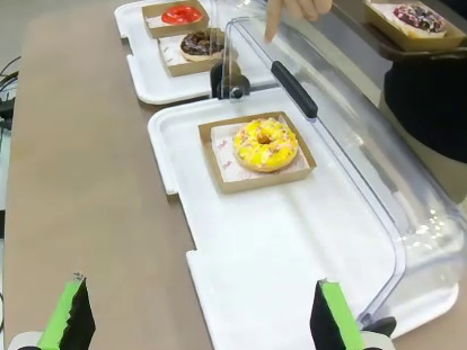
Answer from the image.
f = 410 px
Query: Determine the physical width of the yellow donut.
1) 0.8 in 2) 3.6 in 3) 7.9 in 4) 1.7 in
Result: 2)
Query: how far apart the brown cardboard box at (273, 178) and the cardboard tray at (150, 11)
1) 12.6 in 2) 24.1 in 3) 6.6 in
Result: 2)
Query: Please report the distance between the lens and the cardboard tray at (150, 11).
1) 26.3 in 2) 37.8 in
Result: 2)
